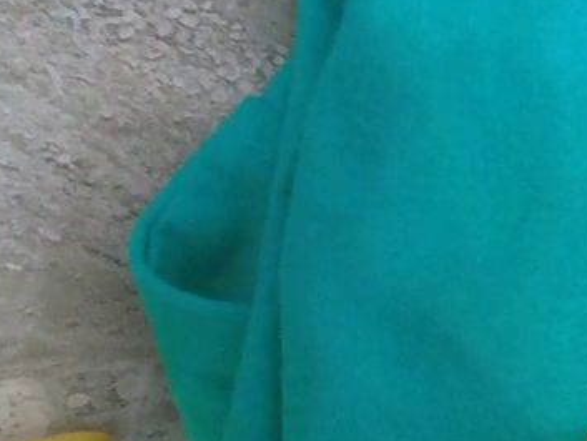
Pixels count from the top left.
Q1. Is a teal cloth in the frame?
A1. yes

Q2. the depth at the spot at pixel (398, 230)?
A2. about 7.8 cm

